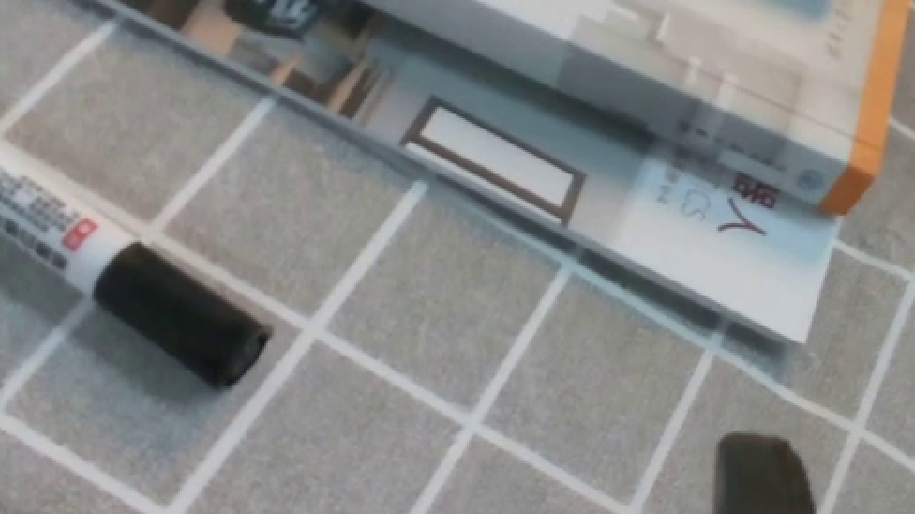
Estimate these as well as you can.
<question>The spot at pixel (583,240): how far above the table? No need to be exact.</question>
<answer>0 inches</answer>
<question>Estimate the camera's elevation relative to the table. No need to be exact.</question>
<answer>9 inches</answer>
